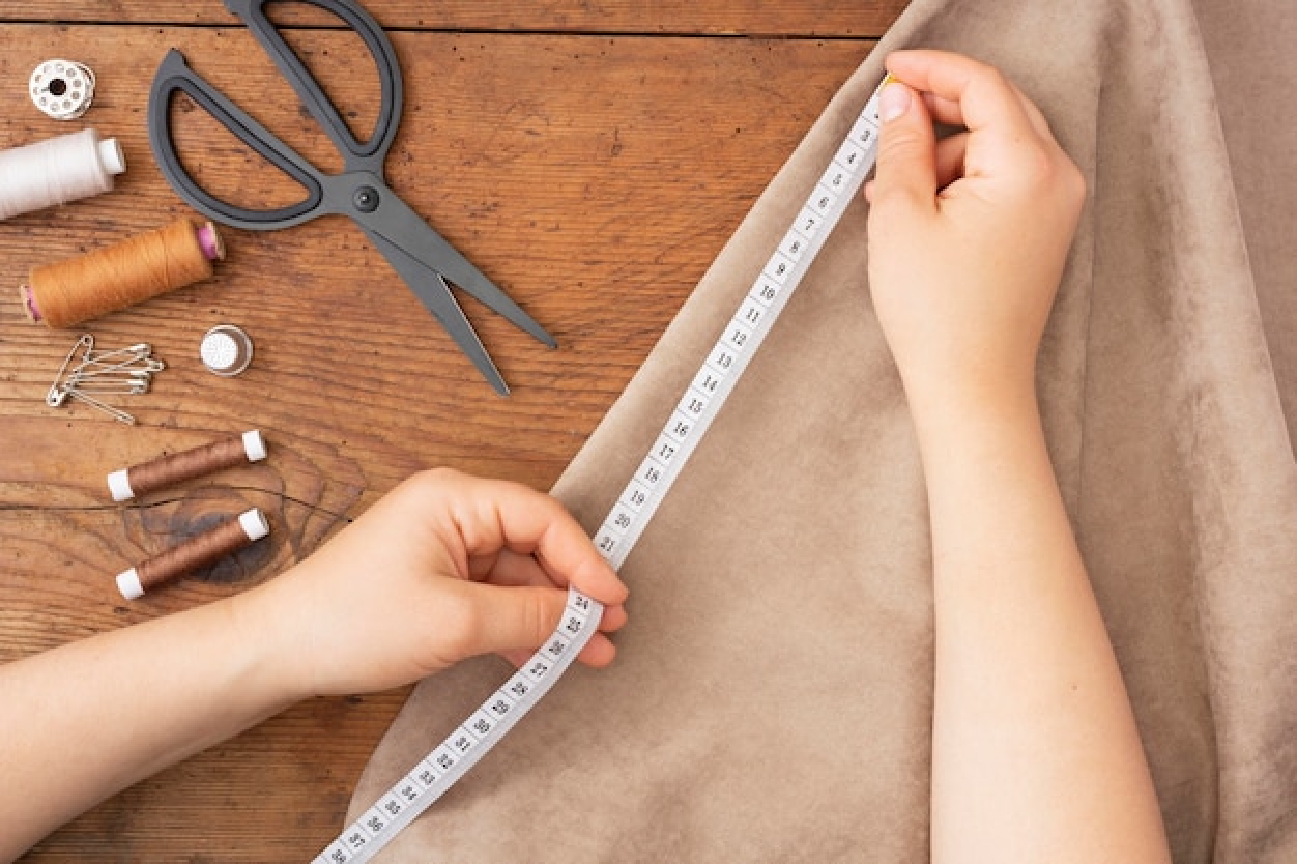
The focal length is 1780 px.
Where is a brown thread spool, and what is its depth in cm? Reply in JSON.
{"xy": [121, 274], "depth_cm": 64.8}
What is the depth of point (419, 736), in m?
0.638
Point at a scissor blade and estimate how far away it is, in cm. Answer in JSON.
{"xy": [448, 262], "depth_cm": 65.8}
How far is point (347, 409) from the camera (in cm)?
66.9
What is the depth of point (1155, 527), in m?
0.633
